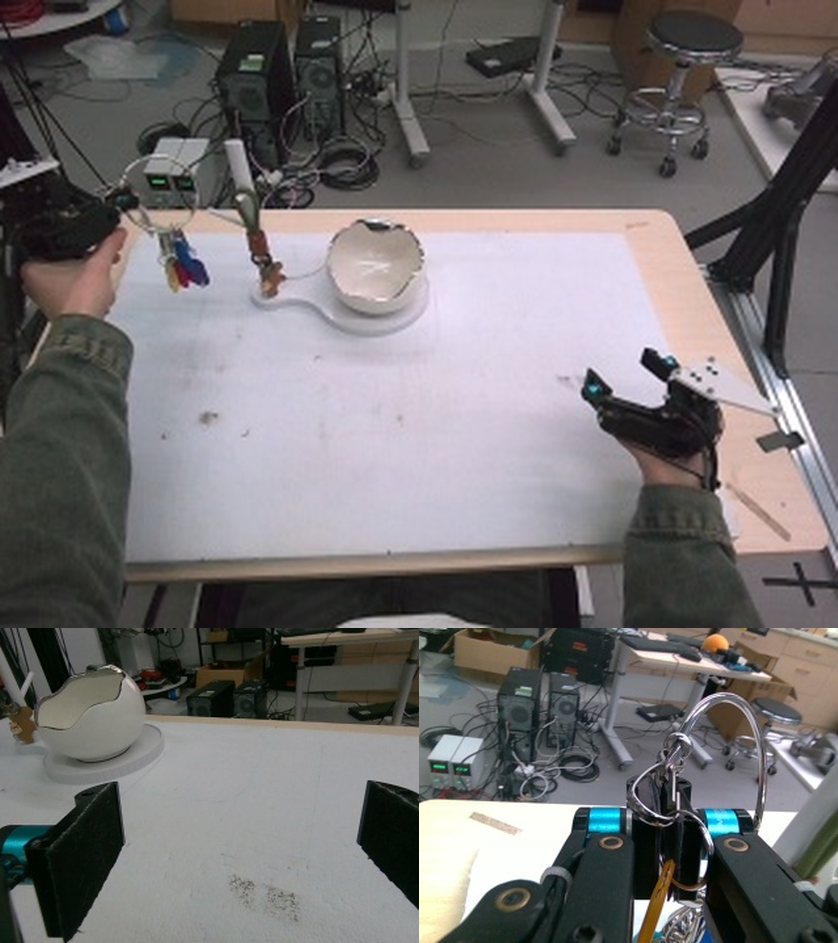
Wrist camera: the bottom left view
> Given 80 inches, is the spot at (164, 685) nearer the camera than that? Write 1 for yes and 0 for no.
0
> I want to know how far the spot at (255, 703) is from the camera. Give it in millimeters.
1743 millimeters
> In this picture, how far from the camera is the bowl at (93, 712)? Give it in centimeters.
31.1 centimeters
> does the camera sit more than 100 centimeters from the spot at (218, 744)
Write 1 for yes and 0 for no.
0
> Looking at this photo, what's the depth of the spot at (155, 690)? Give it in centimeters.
276.2 centimeters
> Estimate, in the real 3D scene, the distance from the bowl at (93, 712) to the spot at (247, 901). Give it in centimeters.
24.9 centimeters
